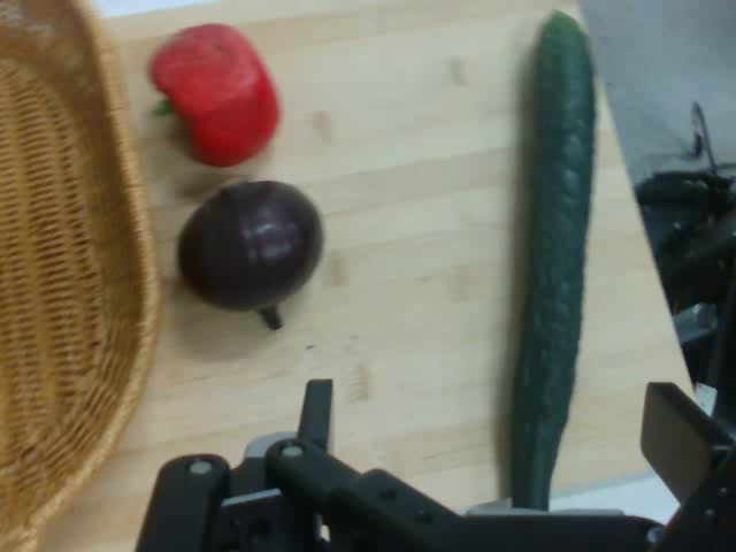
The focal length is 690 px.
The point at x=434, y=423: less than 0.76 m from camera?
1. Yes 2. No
1
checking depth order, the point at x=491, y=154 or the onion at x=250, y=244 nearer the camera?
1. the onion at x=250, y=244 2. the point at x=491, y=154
1
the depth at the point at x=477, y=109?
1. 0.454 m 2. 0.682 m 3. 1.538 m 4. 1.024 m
1
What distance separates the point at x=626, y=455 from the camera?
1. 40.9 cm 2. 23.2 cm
1
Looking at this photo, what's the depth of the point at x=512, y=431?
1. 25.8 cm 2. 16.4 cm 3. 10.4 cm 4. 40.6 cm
4
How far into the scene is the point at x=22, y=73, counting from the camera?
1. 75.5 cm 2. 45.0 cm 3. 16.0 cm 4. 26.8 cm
2
